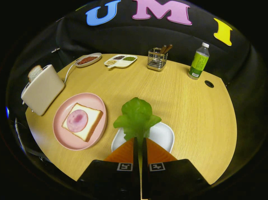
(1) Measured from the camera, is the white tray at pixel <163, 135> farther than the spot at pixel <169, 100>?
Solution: No.
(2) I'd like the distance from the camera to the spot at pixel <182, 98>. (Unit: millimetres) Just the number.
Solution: 278
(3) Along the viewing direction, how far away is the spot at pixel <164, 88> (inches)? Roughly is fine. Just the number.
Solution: 12
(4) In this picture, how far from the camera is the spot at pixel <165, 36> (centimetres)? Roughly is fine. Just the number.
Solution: 38
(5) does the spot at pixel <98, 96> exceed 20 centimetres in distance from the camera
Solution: Yes.
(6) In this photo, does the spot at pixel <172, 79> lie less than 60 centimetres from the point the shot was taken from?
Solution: Yes.
